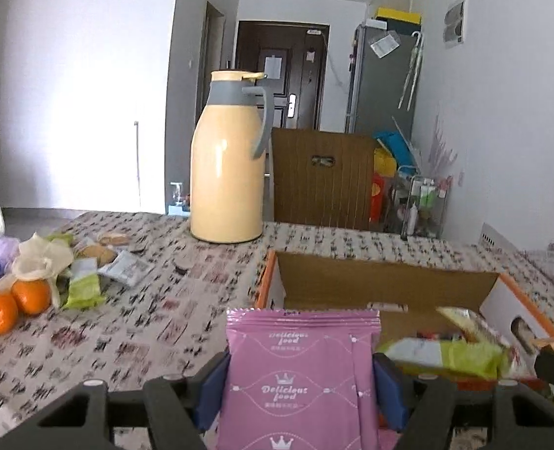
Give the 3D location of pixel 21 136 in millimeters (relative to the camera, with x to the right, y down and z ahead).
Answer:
(-2403, -916, 2780)

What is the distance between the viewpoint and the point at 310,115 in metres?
4.825

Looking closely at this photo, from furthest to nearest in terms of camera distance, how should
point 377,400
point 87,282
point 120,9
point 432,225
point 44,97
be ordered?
1. point 44,97
2. point 120,9
3. point 432,225
4. point 87,282
5. point 377,400

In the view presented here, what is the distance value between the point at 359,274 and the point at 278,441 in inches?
15.09

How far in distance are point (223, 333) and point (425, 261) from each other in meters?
0.427

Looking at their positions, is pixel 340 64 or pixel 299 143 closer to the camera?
pixel 299 143

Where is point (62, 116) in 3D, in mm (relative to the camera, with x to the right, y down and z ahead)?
(-1872, -993, 2713)

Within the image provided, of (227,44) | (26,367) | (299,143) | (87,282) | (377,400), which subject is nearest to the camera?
(377,400)

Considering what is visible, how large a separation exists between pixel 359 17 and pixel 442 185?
3355mm

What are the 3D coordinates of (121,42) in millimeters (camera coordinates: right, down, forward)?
(-1254, -1495, 2500)

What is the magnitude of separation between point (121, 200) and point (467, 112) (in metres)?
2.670

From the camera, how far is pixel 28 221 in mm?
2908

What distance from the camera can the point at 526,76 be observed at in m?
1.217

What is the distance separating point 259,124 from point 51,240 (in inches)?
15.67

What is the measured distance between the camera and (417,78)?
112.78 inches

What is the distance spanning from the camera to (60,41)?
8.181ft

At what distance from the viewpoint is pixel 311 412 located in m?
0.109

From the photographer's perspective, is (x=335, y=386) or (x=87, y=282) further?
(x=87, y=282)

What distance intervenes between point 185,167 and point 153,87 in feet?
3.077

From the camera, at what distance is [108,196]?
9.597 ft

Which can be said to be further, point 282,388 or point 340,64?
point 340,64

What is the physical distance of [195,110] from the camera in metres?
3.473

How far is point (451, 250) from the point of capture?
72.0 centimetres
